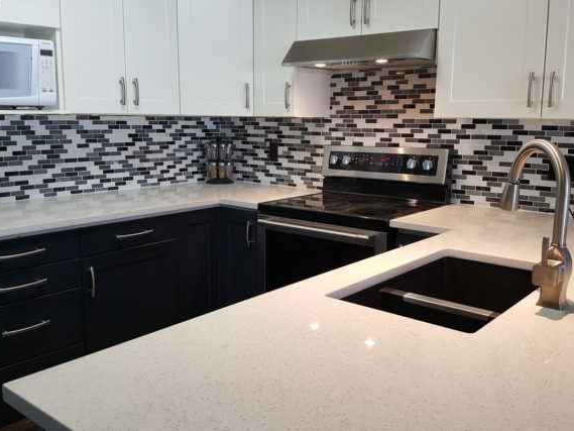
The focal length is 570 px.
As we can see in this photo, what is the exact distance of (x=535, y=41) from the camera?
7.37ft

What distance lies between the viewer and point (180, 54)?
10.0ft

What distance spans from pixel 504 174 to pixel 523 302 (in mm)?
1471

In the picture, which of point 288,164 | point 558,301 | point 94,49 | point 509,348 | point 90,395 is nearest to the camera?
point 90,395

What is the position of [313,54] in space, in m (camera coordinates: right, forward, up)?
(0.13, 2.82, 0.79)

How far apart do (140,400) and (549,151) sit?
3.24 feet

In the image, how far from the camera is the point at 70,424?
810mm

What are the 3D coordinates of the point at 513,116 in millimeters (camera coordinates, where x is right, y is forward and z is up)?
(923, 2330, 402)

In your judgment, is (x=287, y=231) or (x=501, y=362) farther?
(x=287, y=231)

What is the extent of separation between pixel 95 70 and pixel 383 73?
1461 mm

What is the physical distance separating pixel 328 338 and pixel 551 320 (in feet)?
1.69

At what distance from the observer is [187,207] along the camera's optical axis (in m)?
2.89

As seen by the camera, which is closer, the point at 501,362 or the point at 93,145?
the point at 501,362

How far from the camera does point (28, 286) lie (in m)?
2.27

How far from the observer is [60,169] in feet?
9.91

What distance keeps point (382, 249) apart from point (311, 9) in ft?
4.29

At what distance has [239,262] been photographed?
305 centimetres

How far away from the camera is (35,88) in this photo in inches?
96.2

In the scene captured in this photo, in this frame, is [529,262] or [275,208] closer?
[529,262]

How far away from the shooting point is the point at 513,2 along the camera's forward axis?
2277 millimetres

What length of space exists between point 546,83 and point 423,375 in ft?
5.53

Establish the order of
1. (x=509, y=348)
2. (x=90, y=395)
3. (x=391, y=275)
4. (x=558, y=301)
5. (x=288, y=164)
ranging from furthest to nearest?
(x=288, y=164)
(x=391, y=275)
(x=558, y=301)
(x=509, y=348)
(x=90, y=395)

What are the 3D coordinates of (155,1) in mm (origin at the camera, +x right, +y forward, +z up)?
(-673, 2935, 1098)
